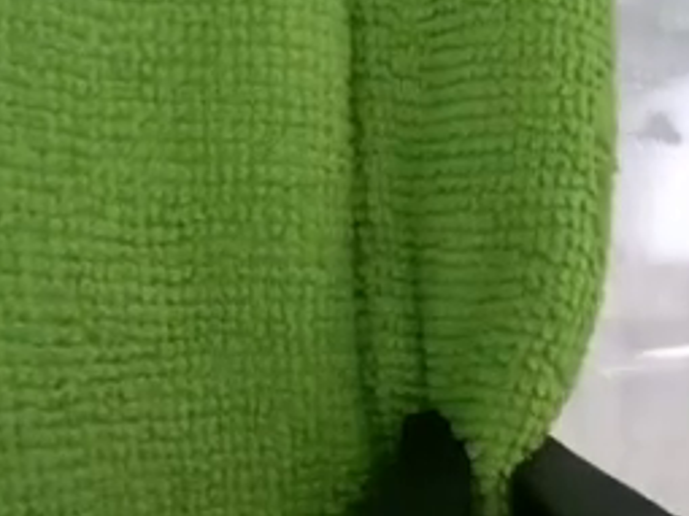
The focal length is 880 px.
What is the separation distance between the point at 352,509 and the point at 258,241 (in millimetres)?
34

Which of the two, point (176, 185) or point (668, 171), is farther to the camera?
point (668, 171)

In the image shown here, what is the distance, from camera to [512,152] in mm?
105

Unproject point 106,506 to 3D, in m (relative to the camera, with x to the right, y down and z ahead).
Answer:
(-0.025, 0.026, 0.092)

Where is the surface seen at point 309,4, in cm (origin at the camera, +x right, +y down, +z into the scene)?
(-0.4, -3.1, 11.0)

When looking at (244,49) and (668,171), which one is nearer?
(244,49)

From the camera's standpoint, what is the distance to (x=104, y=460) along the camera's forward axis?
0.093m

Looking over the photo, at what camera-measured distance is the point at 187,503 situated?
0.317 feet

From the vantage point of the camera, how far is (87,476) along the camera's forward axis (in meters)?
0.091

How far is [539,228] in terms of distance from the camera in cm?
10.1

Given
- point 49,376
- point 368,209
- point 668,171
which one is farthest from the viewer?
point 668,171

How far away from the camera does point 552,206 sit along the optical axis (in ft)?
0.331

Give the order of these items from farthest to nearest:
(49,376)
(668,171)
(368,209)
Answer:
1. (668,171)
2. (368,209)
3. (49,376)

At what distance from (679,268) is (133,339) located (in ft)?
0.307

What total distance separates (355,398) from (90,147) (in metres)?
0.042

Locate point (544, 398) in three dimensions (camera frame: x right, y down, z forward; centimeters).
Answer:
(2.2, 1.6, 9.6)

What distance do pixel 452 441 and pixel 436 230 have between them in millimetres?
27

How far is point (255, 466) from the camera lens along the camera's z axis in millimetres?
101

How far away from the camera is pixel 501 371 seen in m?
0.098

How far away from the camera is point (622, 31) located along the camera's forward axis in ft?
0.465

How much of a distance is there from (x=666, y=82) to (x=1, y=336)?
0.113m

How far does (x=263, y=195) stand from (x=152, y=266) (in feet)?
0.051
